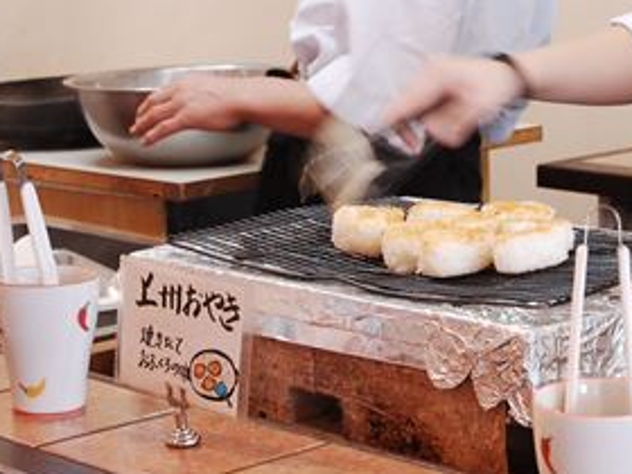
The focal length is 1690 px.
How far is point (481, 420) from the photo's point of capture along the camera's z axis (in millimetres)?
1514

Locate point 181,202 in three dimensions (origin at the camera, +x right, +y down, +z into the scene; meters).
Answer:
(-0.26, -0.07, 3.33)

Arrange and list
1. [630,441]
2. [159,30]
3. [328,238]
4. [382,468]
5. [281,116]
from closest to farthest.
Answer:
[630,441] → [382,468] → [328,238] → [281,116] → [159,30]

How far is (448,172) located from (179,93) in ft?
1.62

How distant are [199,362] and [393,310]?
0.19 m

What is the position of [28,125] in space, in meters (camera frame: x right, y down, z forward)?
(-0.63, -0.25, 3.78)

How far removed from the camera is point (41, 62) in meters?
4.45

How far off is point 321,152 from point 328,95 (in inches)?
4.0

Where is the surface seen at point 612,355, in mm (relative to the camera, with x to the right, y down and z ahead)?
(267, 107, 1514)

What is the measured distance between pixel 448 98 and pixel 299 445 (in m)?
0.51

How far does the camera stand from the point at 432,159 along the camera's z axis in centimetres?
294

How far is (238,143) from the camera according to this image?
11.3 feet

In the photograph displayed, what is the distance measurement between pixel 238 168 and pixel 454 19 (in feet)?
2.42

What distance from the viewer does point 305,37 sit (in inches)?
118

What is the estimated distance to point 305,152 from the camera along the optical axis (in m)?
3.05

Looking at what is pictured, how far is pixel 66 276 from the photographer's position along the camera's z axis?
5.72ft

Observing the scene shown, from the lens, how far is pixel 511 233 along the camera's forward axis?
5.43ft

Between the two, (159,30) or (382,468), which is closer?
(382,468)

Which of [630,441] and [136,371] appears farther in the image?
[136,371]

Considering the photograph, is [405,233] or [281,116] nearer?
[405,233]

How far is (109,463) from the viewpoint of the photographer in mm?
1550

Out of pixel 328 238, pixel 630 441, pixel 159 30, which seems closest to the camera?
pixel 630 441

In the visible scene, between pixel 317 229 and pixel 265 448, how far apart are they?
405 mm
